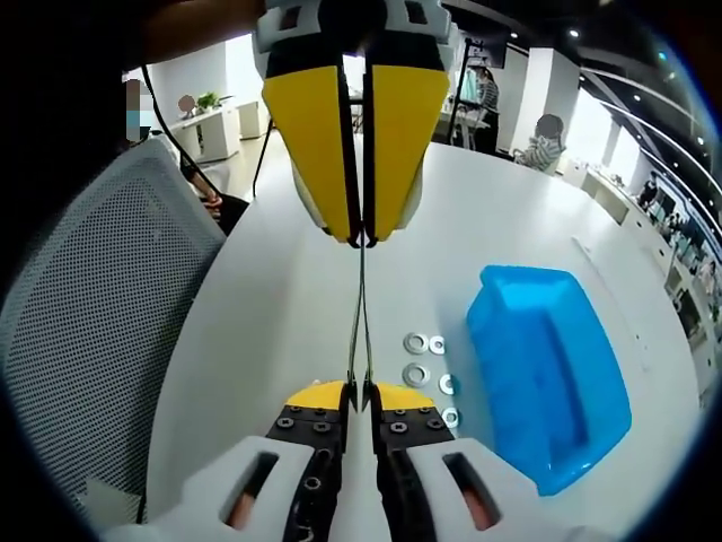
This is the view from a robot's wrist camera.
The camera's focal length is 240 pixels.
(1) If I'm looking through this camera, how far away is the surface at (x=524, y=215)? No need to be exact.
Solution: 14 inches
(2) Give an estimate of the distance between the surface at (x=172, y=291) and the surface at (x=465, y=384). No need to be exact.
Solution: 11 inches
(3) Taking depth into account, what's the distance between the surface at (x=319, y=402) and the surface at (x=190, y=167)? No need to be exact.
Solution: 39 inches
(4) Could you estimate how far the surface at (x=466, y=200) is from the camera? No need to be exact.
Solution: 14 inches
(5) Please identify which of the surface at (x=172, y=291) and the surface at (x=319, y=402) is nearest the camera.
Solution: the surface at (x=319, y=402)
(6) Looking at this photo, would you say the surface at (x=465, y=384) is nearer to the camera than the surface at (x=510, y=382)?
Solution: nope
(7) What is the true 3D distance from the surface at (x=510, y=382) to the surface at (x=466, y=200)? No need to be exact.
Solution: 12 inches
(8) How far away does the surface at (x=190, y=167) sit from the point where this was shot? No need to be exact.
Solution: 27 inches
